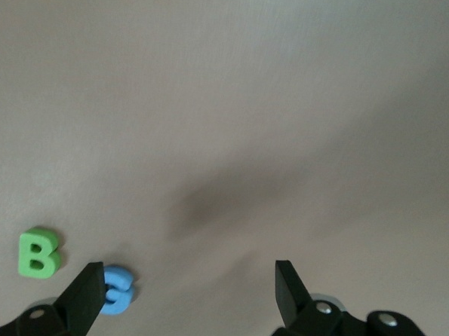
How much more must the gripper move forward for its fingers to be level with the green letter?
Approximately 0.034m

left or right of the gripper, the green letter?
Left

